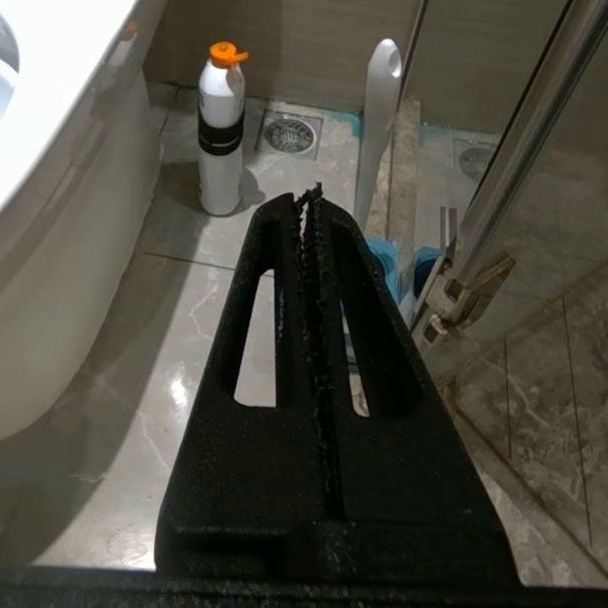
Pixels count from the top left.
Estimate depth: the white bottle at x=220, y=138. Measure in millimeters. Roughly 819 millimeters.
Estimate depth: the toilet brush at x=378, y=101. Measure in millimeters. Roughly 522 millimeters.
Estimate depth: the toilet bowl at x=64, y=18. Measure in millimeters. Roughly 556 millimeters.
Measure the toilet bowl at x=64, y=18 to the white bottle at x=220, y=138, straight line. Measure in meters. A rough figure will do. Roughly 0.30 meters in a straight line.
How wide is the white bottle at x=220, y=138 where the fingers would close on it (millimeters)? Looks like 60 millimeters.
